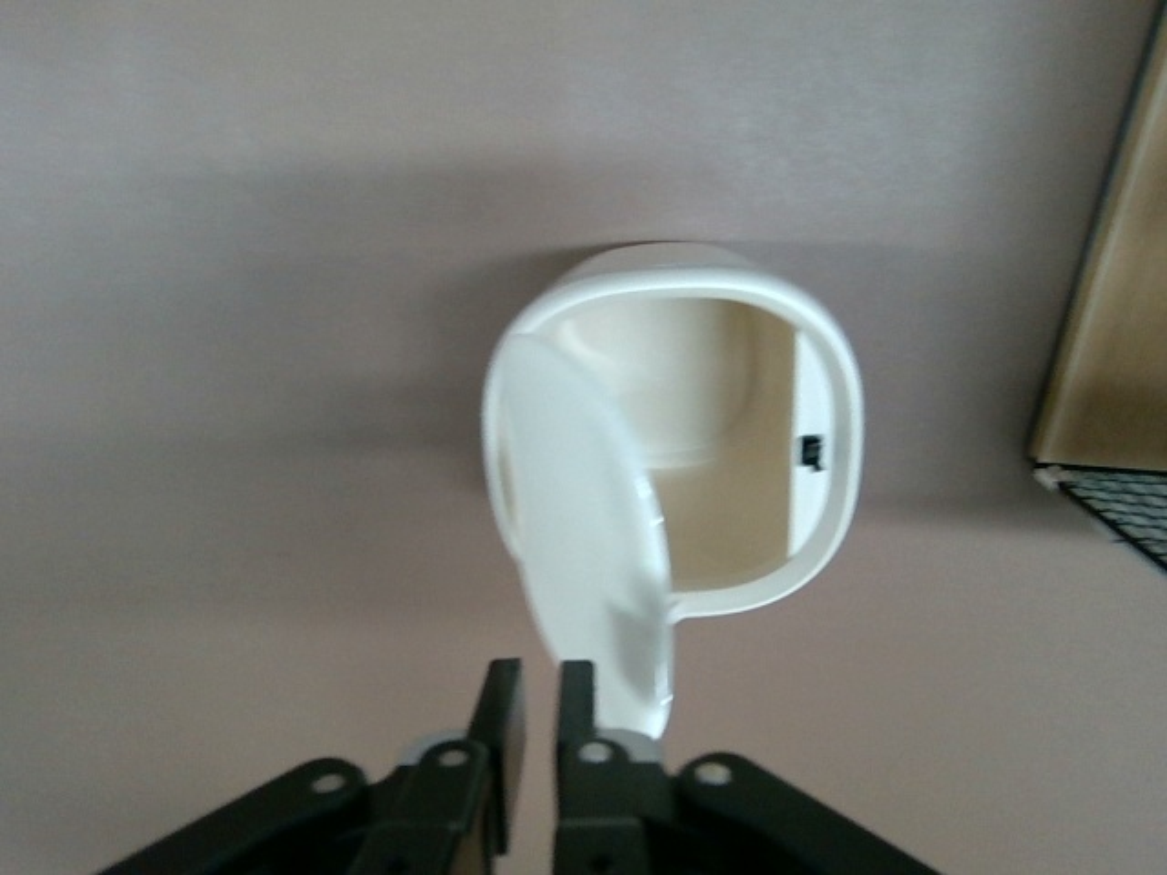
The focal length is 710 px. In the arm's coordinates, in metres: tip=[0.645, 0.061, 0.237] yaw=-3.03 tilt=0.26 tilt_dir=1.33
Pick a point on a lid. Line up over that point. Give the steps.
Lid: pixel (580, 520)
Going straight down, the gripper lands at: (572, 565)
Error right in the image ≈ 0.003 m
Error up in the image ≈ 0.014 m
Image right, in the arm's axes = (cos(yaw), sin(yaw)) = (cos(-3.03), sin(-3.03)) = (-0.994, -0.111)
Image up, in the arm's axes = (-sin(yaw), cos(yaw)) = (0.111, -0.994)
Move = error right × image right + error up × image up = 0.003 × (-0.994, -0.111) + 0.014 × (0.111, -0.994) = (-0.001, -0.014) m
Target = tip + move = (0.645, 0.061) + (-0.001, -0.014) = (0.644, 0.047) m
Length of the move = √((-0.001)² + (-0.014)²) = 0.014 m
Lined up already (within 0.02 m)? 0.014 < 0.02, so yes
